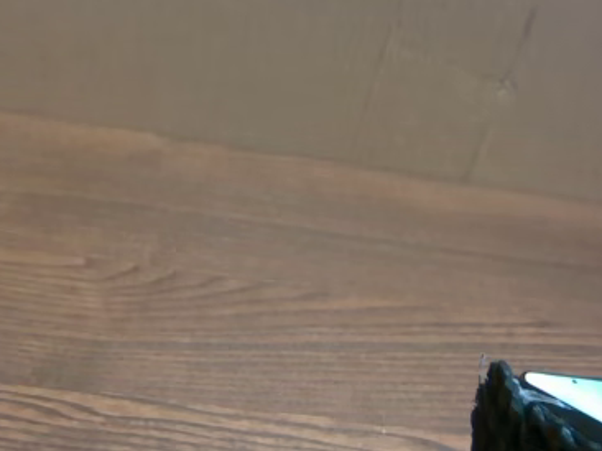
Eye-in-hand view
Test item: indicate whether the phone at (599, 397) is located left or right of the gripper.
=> right
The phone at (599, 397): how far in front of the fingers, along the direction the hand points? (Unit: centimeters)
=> 18.7 centimeters
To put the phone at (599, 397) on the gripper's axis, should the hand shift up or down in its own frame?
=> down
